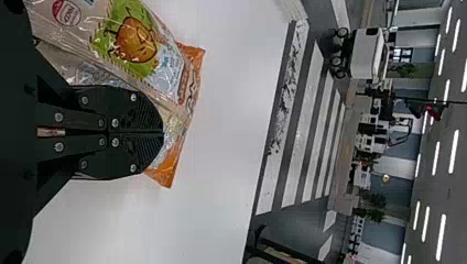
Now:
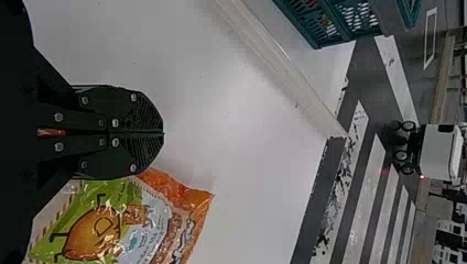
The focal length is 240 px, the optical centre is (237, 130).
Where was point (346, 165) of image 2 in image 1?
[291, 73]
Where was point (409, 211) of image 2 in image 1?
[340, 111]
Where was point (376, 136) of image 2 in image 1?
[315, 44]
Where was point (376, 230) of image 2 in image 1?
[316, 128]
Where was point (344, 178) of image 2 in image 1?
[290, 86]
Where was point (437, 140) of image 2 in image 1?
[365, 43]
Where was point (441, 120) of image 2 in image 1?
[368, 26]
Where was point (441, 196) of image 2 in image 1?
[364, 94]
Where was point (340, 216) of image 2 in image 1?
[288, 119]
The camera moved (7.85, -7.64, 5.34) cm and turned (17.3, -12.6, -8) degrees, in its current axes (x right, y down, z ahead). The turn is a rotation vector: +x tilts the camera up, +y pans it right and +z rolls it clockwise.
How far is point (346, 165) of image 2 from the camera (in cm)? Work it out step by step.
In image 1: (291, 73)
Lens distortion: small
With the camera's turn undone = (291, 73) rotated by (-17.3, 12.6, 8) degrees = (352, 157)
Disparity in y = 157 - 165 = -8 px, too small to triangulate
Depth ≈ 243.8 cm
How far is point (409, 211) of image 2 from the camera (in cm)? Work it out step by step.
In image 1: (340, 111)
Lens distortion: small
With the camera's turn undone = (340, 111) rotated by (-17.3, 12.6, 8) degrees = (412, 208)
Disparity in x = 412 - 409 = 3 px, too small to triangulate
Depth ≈ 461.5 cm
